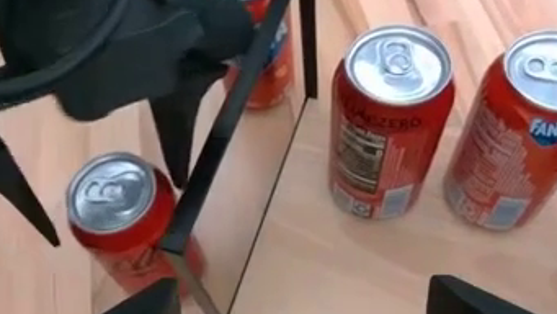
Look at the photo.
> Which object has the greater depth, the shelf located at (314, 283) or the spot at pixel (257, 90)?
The spot at pixel (257, 90)
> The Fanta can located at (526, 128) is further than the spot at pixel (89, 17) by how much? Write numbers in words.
Eight centimetres
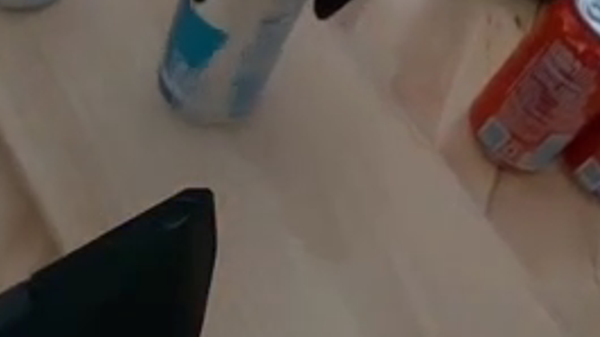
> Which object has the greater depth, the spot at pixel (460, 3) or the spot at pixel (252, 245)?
The spot at pixel (460, 3)
